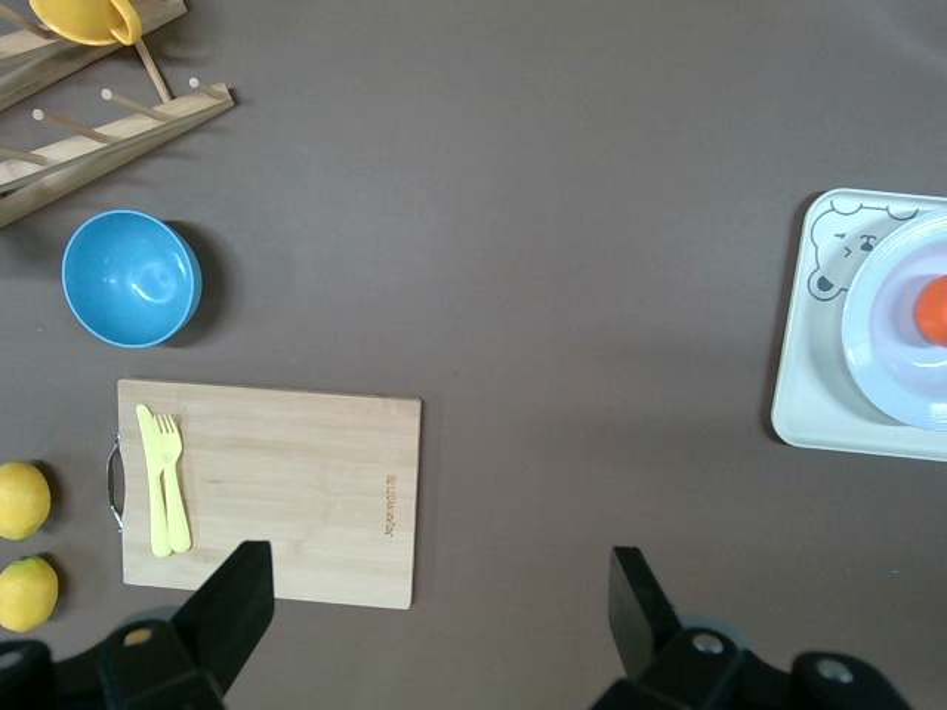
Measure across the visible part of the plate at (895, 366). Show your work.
Real size ≈ 19.2 cm
Edge pixels: (894, 231), (894, 417)
Size in pixels = 417 − 231 = 186 px
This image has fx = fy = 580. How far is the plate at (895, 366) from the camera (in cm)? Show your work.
Distance from the camera = focal length × real size / size in pixels = 580 × 19.2 / 186 = 59.9 cm
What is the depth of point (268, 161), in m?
0.592
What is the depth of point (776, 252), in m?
0.585
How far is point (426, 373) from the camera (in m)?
0.615
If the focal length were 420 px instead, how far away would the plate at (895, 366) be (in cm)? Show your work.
Distance from the camera = focal length × real size / size in pixels = 420 × 19.2 / 186 = 43.4 cm
